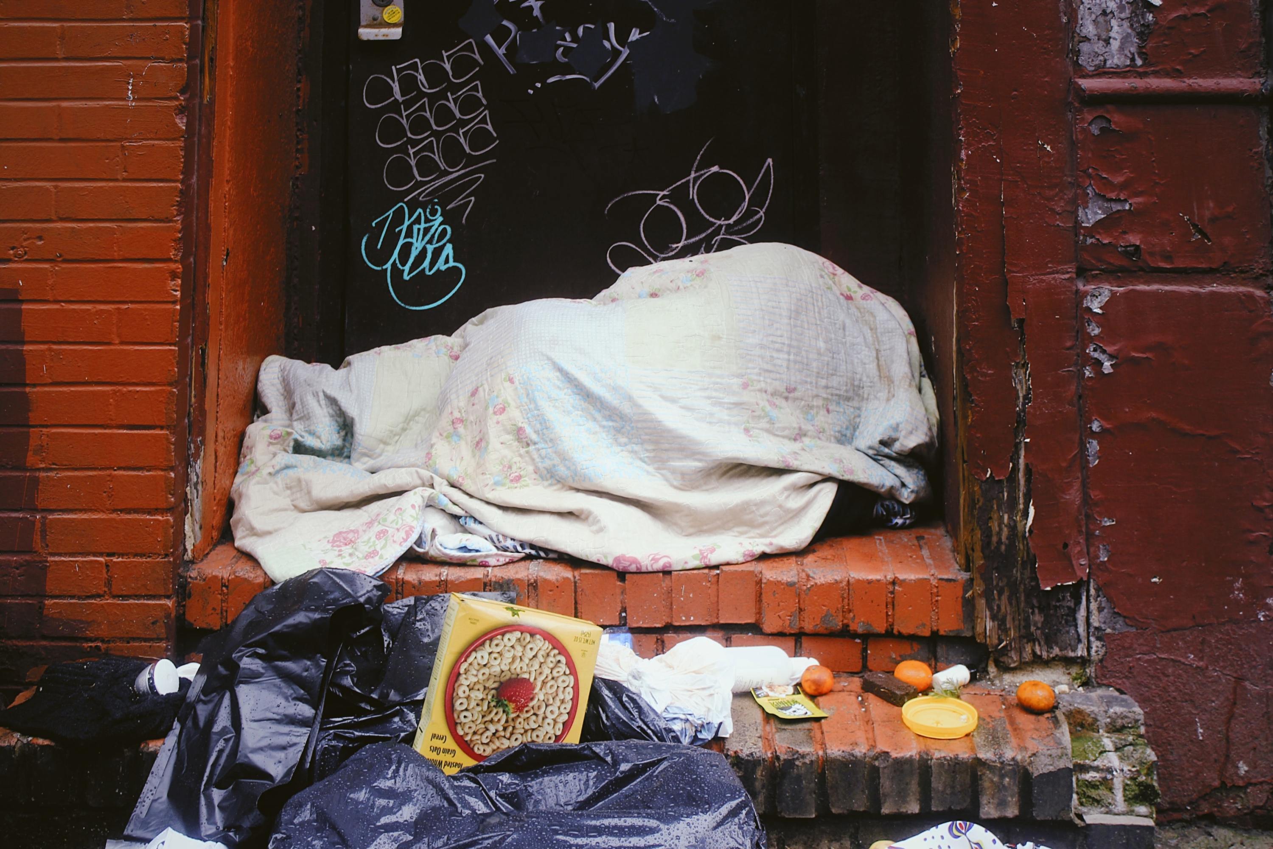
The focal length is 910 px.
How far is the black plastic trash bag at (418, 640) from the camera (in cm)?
184.1
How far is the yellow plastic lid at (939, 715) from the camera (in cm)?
184.4
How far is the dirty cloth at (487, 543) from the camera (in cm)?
218.2
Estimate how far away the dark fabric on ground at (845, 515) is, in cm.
228.5
